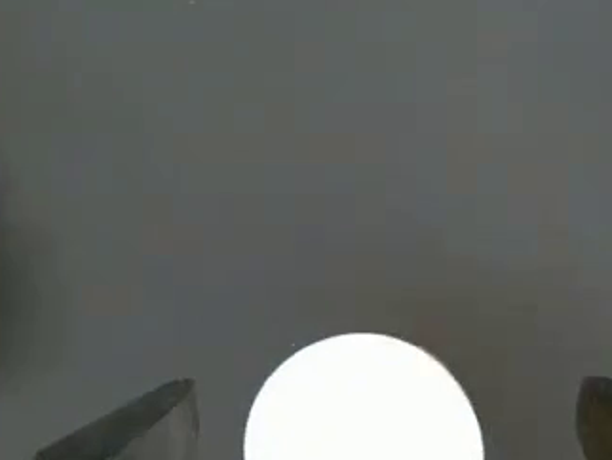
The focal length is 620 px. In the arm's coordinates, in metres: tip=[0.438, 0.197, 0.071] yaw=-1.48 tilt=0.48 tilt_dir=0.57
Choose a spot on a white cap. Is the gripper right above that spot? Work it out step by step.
White cap: pixel (363, 455)
Spot straight below the gripper: (394, 394)
Offset right in the picture ≈ -0.006 m
Offset up in the picture ≈ -0.011 m
Picture right, in the arm's axes = (cos(yaw), sin(yaw)) = (cos(-1.48), sin(-1.48)) = (0.091, -0.996)
Picture up, in the arm's axes = (-sin(yaw), cos(yaw)) = (0.996, 0.091)
Move = offset right × picture right + offset up × picture up = -0.006 × (0.091, -0.996) + (-0.011) × (0.996, 0.091) = (-0.012, 0.005) m
Goal = tip + move = (0.438, 0.197) + (-0.012, 0.005) = (0.426, 0.202) m
Length of the move = √((-0.012)² + 0.005²) = 0.013 m
Lined up (within 0.02 m)? 0.013 < 0.02, so yes
